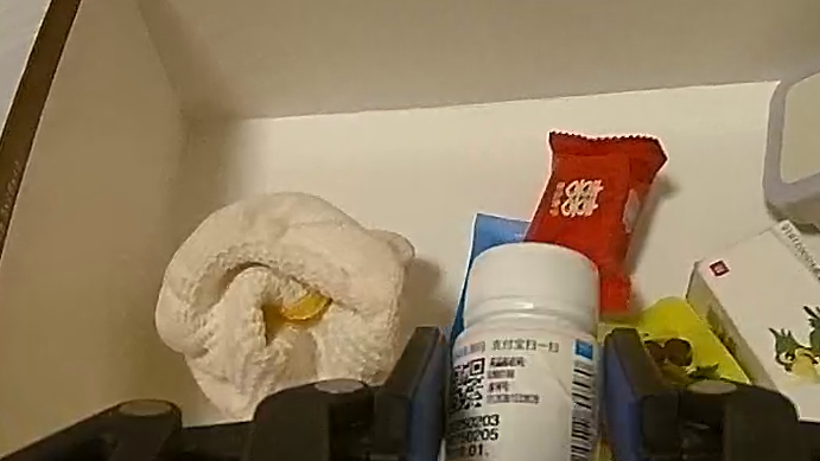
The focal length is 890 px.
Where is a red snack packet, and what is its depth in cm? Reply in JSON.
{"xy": [596, 194], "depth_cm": 28.9}
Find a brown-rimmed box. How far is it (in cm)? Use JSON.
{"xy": [364, 33], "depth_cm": 31.9}
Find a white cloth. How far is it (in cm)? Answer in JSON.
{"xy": [272, 254], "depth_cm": 22.3}
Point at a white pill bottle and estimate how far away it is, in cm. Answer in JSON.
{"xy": [516, 456], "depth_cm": 13.3}
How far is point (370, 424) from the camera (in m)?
0.111
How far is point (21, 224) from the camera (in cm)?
19.8
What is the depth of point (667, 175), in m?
0.333
